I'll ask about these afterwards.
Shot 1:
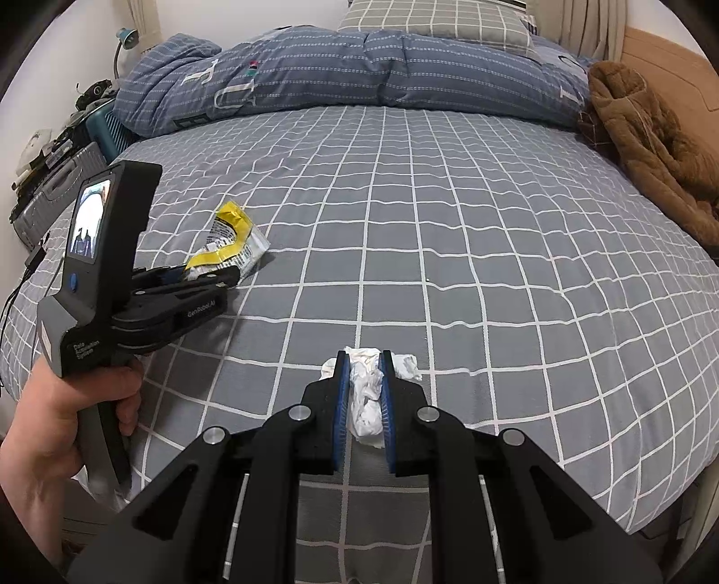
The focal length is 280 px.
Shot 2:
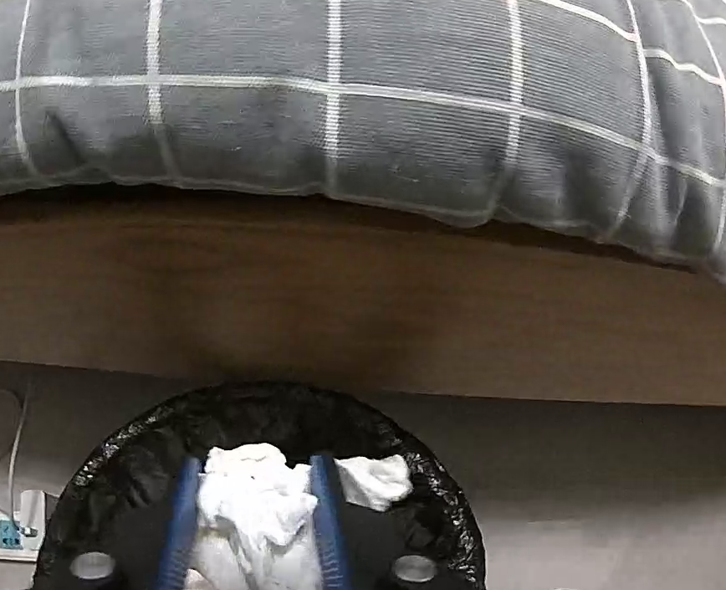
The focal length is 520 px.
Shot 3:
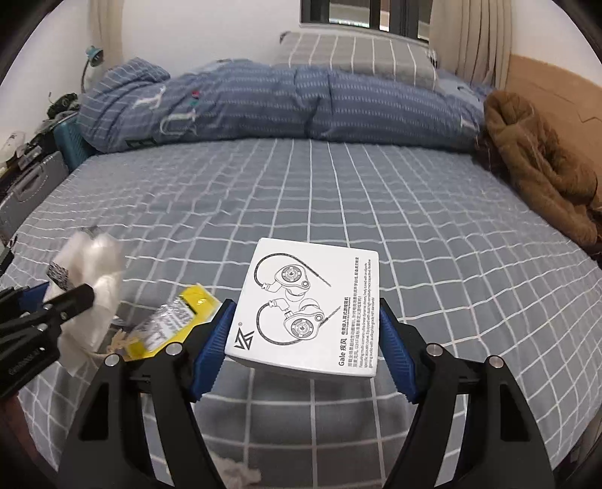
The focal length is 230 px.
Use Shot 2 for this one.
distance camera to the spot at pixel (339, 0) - 12.4 cm
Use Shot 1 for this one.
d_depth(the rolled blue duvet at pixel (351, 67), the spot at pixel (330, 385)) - 42.1 cm
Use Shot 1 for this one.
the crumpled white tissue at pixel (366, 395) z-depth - 10.8 cm
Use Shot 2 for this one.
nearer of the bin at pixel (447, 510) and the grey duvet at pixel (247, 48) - The grey duvet
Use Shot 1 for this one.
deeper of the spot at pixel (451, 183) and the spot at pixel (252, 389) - The spot at pixel (451, 183)
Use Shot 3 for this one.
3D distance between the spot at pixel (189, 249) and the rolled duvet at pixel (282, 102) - 48.1 cm
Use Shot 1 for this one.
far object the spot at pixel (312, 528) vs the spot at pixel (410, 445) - The spot at pixel (312, 528)
